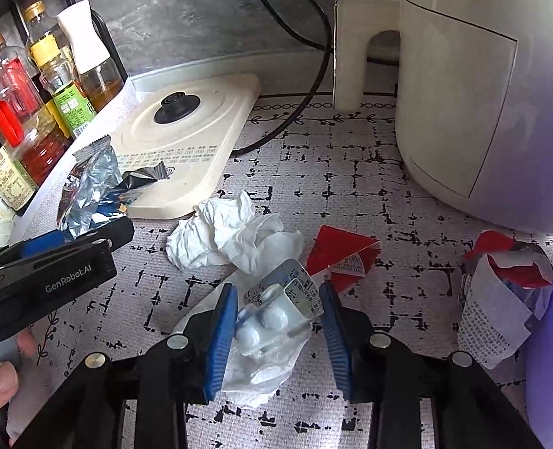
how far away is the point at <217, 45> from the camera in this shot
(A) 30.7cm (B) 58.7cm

(A) 30.7cm

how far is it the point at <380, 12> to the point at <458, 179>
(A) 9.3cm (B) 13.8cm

(B) 13.8cm

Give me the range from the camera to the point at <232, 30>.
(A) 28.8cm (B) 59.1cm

(A) 28.8cm

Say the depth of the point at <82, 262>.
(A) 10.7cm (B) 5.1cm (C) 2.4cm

(A) 10.7cm

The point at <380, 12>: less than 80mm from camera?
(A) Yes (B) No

(B) No

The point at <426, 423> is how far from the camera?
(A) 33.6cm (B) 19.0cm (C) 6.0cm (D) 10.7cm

(D) 10.7cm

